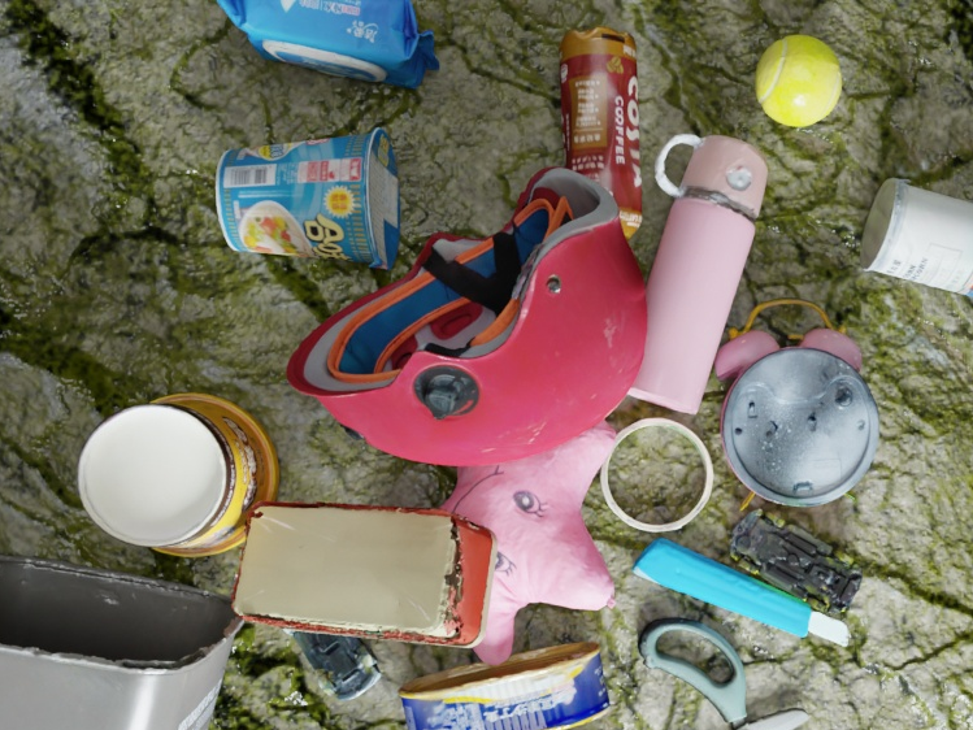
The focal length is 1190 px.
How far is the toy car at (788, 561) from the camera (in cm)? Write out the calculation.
Edge pixels: (733, 528), (858, 591)
Physical size parallel to the image plane ≈ 10.6 cm
Size in pixels = √((858 - 733)² + (591 - 528)²) = 140 px
Depth = focal length × physical size / size in pixels = 1190 × 10.6 / 140 = 90.1 cm
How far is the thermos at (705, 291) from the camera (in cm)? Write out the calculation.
Edge pixels: (717, 135), (684, 414)
Physical size parallel to the image plane ≈ 20.7 cm
Size in pixels = √((717 - 684)² + (414 - 135)²) = 281 px
Depth = focal length × physical size / size in pixels = 1190 × 20.7 / 281 = 87.7 cm
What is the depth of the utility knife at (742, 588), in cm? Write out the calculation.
Edge pixels: (643, 551), (849, 642)
Physical size parallel to the image plane ≈ 17.2 cm
Size in pixels = √((849 - 643)² + (642 - 551)²) = 225 px
Depth = focal length × physical size / size in pixels = 1190 × 17.2 / 225 = 91.0 cm
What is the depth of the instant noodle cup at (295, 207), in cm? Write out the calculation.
Edge pixels: (216, 198), (399, 198)
Physical size parallel to the image plane ≈ 12.9 cm
Size in pixels = 399 - 216 = 183 px
Depth = focal length × physical size / size in pixels = 1190 × 12.9 / 183 = 83.9 cm
